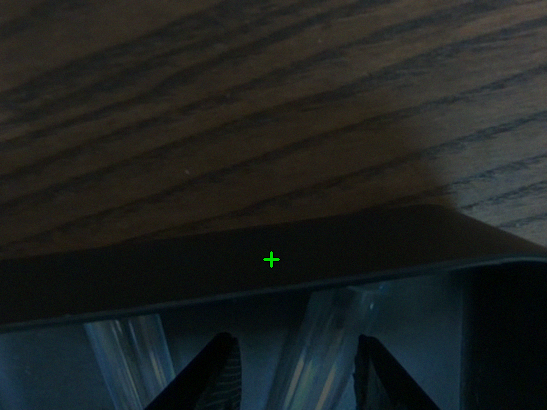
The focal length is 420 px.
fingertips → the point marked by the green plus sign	3.6 cm
